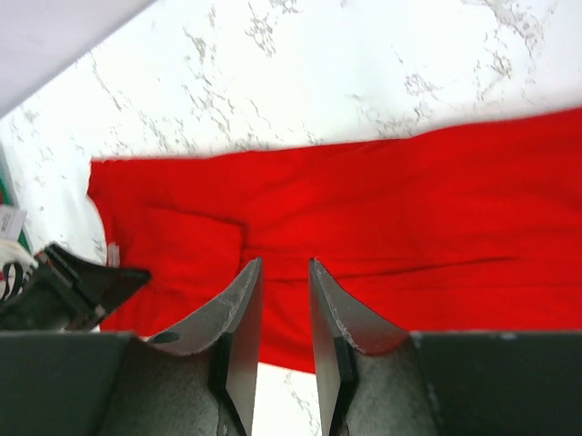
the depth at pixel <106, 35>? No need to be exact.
Roughly 475 millimetres.
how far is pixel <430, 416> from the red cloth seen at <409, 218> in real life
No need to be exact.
Roughly 306 millimetres.
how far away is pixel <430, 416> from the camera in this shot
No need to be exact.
Roughly 32 millimetres.
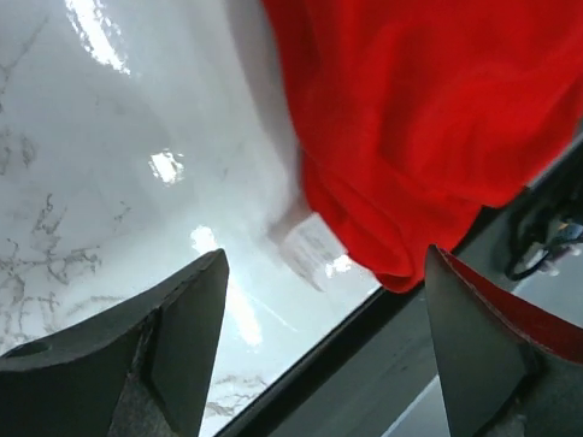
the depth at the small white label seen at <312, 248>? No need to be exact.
Roughly 206 millimetres.
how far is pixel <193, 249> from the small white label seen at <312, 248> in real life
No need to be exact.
Roughly 53 millimetres.
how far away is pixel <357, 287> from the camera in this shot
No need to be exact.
Roughly 261 millimetres.
